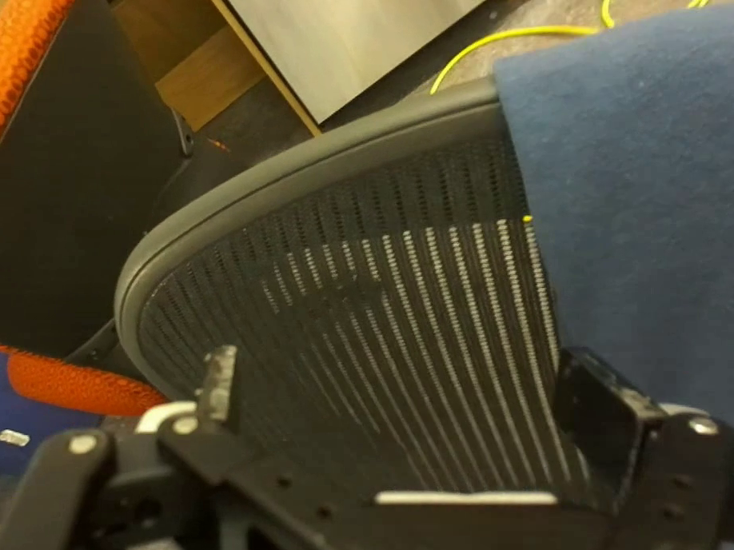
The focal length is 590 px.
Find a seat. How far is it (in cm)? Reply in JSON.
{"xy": [61, 161], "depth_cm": 68.1}
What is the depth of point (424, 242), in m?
0.269
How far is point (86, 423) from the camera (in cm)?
159.5
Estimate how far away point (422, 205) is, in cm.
25.7
